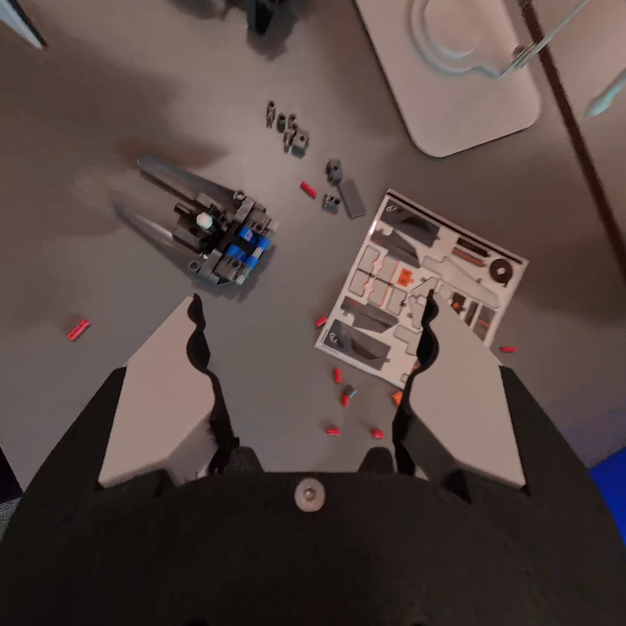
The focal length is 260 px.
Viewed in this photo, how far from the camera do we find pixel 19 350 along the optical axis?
176 millimetres

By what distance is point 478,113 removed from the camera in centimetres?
26.7

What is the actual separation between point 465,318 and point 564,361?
136 mm

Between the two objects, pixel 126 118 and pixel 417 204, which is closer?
pixel 126 118

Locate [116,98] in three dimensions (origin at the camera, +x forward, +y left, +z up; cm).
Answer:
(19.8, 14.8, 16.2)

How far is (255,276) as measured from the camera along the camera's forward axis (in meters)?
0.214

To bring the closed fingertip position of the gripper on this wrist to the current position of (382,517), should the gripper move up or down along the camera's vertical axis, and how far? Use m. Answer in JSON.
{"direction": "down", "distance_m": 0.051}

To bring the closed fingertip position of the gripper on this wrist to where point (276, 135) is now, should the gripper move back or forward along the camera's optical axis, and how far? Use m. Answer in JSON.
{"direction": "forward", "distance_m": 0.072}

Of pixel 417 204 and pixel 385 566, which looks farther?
pixel 417 204

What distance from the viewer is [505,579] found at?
0.040m

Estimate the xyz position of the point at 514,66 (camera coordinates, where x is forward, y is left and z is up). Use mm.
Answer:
(259, -198, 242)

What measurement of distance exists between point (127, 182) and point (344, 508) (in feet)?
0.810

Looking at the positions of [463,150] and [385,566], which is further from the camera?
[463,150]

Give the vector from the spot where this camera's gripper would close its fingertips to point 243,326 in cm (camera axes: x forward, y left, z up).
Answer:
(5.7, 5.6, -2.6)

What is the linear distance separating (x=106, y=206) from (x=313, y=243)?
0.157 m

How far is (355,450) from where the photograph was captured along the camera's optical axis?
0.734 ft

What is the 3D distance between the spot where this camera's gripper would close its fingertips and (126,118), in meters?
0.199

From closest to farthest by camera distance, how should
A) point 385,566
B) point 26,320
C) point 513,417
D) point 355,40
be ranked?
point 385,566 < point 513,417 < point 26,320 < point 355,40

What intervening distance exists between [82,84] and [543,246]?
0.435 metres

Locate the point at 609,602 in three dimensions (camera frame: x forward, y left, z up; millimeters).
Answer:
(41, -46, -45)

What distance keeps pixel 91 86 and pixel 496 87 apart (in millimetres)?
370

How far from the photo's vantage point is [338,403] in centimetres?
22.3

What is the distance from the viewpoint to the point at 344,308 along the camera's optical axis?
22.5cm

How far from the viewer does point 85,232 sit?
18.9 centimetres

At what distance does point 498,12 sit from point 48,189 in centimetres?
45.3

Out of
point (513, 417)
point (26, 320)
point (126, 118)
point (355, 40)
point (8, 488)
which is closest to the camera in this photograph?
point (513, 417)

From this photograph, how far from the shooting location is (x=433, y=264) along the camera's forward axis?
244 millimetres
